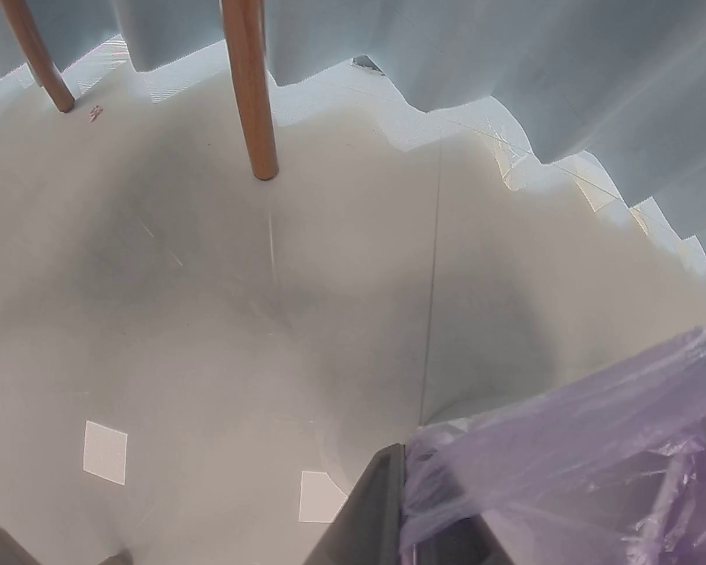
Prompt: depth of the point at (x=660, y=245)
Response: 16.8 inches

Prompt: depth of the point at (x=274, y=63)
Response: 12.4 inches

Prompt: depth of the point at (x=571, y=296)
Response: 13.5 inches

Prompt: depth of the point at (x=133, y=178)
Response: 11.7 inches

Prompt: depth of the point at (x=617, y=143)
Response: 13.5 inches

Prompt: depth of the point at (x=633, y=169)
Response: 13.5 inches

